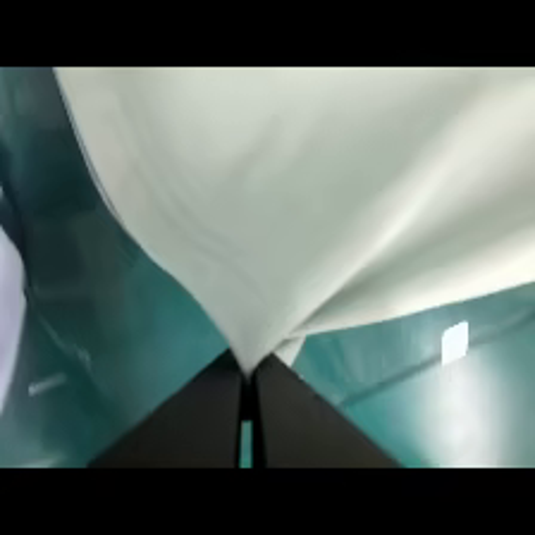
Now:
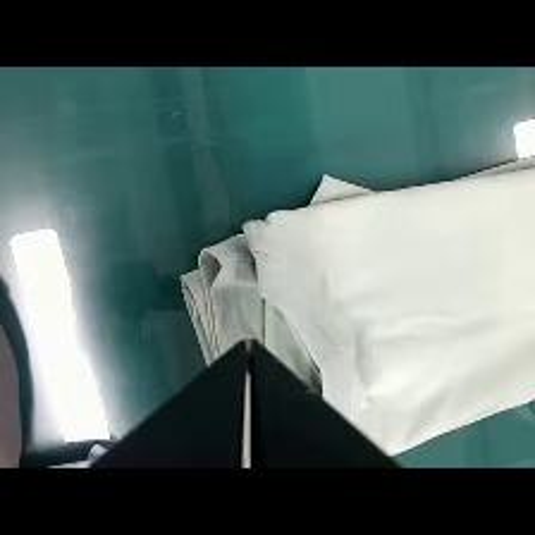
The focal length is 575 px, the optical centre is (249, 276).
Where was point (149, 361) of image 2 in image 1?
out of view
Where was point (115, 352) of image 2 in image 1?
out of view
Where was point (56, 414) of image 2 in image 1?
out of view
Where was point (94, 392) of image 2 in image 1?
out of view
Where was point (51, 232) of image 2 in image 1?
out of view
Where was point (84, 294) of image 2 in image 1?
out of view
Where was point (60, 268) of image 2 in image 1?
out of view
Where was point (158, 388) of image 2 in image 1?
out of view
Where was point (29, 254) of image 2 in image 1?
out of view
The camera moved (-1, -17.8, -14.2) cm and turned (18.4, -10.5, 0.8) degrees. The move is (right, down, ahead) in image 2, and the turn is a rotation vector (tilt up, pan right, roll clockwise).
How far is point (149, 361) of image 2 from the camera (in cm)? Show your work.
In image 1: out of view, so can't triangulate
Estimated depth: about 40.0 cm
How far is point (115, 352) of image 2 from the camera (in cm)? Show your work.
In image 1: out of view, so can't triangulate
Estimated depth: about 39.5 cm
